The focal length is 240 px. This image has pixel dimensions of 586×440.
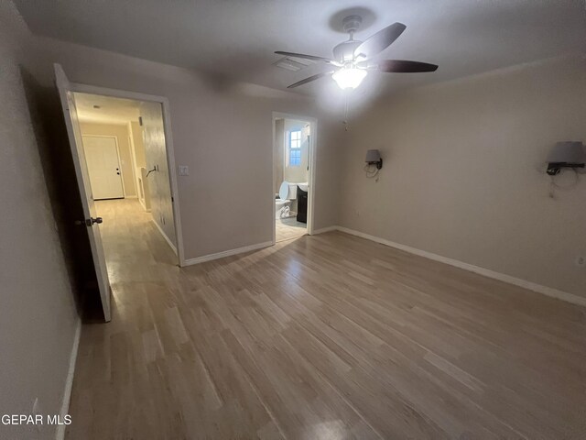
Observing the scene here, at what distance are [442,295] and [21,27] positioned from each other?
4.20m

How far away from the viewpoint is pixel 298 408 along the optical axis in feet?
4.35

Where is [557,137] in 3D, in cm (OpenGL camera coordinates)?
(262, 82, -234)

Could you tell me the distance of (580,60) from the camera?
2.14 metres

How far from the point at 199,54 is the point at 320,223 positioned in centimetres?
315

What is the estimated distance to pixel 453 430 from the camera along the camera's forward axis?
1.23m

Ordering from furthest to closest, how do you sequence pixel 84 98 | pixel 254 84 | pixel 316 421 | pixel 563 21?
1. pixel 84 98
2. pixel 254 84
3. pixel 563 21
4. pixel 316 421

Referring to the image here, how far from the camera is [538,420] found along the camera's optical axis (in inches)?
50.3

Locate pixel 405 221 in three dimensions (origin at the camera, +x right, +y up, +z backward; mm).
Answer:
(1752, -21, -3672)

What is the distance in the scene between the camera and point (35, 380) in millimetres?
1021

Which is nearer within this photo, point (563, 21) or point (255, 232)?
point (563, 21)

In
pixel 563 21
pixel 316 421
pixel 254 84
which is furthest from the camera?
pixel 254 84

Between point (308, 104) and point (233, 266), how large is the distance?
108 inches

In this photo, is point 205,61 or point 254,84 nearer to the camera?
point 205,61

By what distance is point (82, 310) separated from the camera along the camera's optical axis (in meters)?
2.11

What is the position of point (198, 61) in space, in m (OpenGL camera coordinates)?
(-0.99, 1.65, -2.46)

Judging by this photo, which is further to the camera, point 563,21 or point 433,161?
point 433,161

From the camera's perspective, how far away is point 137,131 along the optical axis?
21.4 feet

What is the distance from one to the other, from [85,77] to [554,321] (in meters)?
4.75

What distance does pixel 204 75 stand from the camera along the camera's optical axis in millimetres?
2768

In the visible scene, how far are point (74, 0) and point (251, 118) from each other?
75.0 inches

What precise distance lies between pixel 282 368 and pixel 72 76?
301cm

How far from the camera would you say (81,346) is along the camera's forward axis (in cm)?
171
